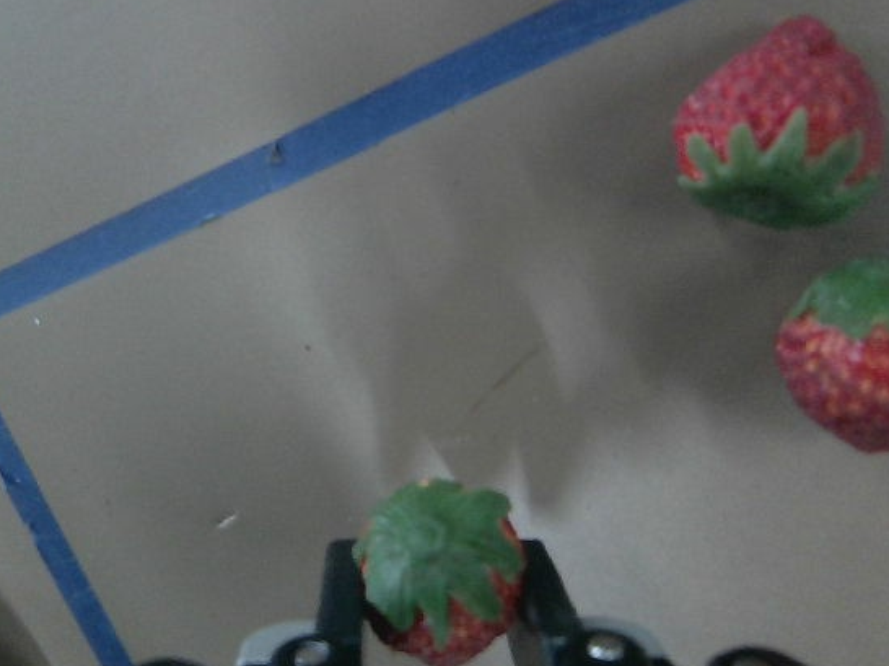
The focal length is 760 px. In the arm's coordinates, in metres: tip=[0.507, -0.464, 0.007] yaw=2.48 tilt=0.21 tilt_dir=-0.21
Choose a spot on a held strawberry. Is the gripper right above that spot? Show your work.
Held strawberry: at (437, 573)
Where the gripper would land: (435, 587)
Error right in the picture ≈ 0.004 m
Error up in the picture ≈ 0.019 m
Picture right, in the arm's axes = (cos(yaw), sin(yaw)) = (cos(2.48), sin(2.48)) = (-0.789, 0.614)
Picture up, in the arm's axes = (-sin(yaw), cos(yaw)) = (-0.614, -0.789)
Move = error right · picture right + error up · picture up = 0.004 · (-0.789, 0.614) + 0.019 · (-0.614, -0.789) = (-0.015, -0.013) m
Goal = tip + move = (0.507, -0.464) + (-0.015, -0.013) = (0.492, -0.477) m
Distance to move = √((-0.015)² + (-0.013)²) = 0.01985 m
Lined up (within 0.02 m)? 0.01985 < 0.02, so yes
